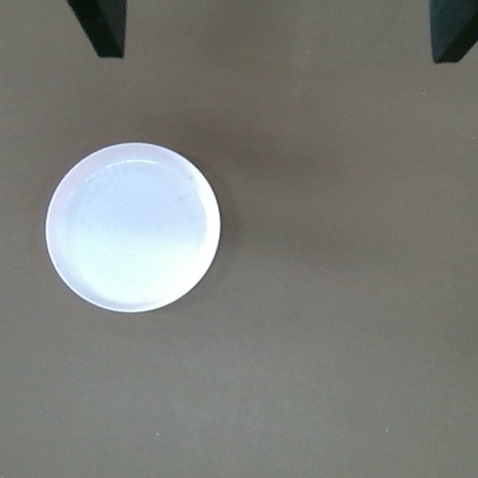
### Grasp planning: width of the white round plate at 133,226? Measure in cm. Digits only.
18.7

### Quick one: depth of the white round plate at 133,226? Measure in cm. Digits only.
56.9

